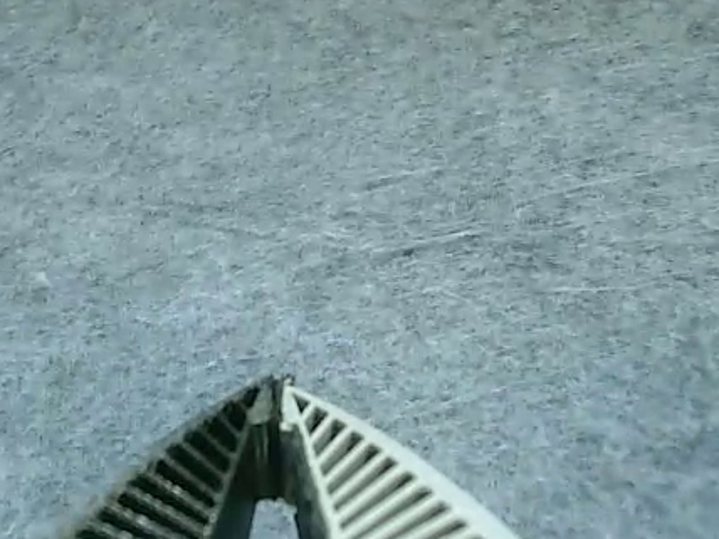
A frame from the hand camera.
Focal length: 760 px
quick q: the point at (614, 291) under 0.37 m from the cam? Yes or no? yes
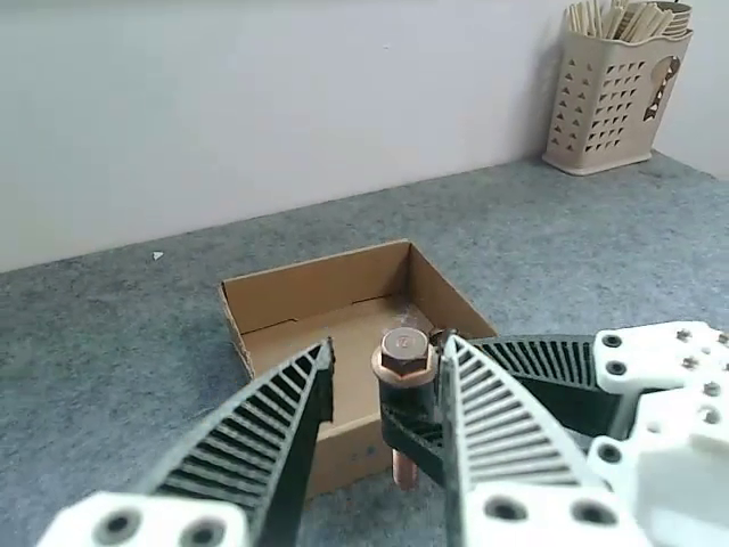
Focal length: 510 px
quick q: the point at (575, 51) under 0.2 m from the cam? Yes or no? no
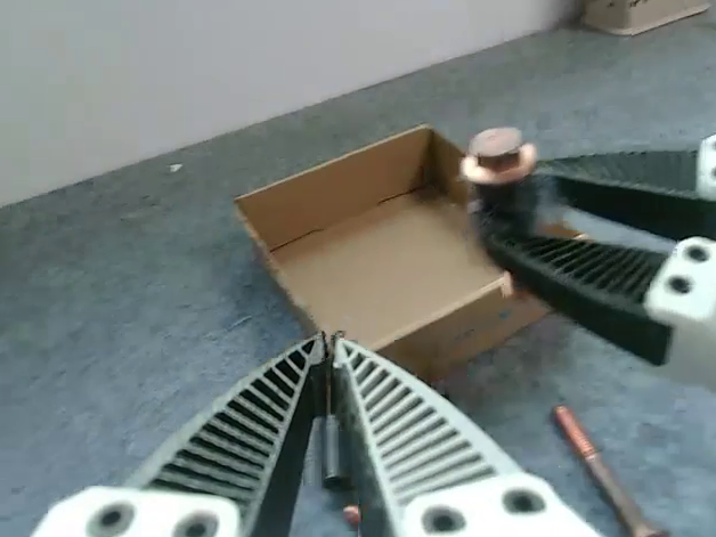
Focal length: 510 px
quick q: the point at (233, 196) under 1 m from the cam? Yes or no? yes
